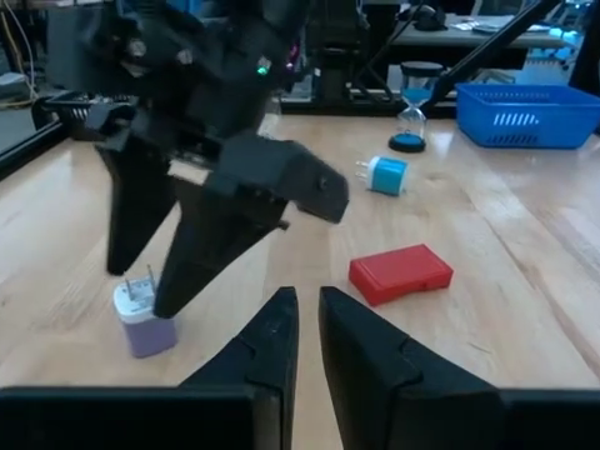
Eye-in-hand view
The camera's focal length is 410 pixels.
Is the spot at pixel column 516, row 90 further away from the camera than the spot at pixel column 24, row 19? No.
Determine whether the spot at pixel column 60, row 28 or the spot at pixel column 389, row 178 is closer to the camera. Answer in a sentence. Of the spot at pixel column 60, row 28 and the spot at pixel column 389, row 178, the one in front from the camera's view is the spot at pixel column 60, row 28.
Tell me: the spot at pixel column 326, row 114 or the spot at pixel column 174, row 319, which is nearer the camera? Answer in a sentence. In this photo, of the spot at pixel column 326, row 114 and the spot at pixel column 174, row 319, the one closer to the camera is the spot at pixel column 174, row 319.
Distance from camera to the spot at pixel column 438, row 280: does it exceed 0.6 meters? No.
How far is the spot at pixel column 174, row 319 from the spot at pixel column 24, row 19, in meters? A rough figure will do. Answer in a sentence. The direct distance between the spot at pixel column 174, row 319 and the spot at pixel column 24, row 19 works out to 4.41 meters.
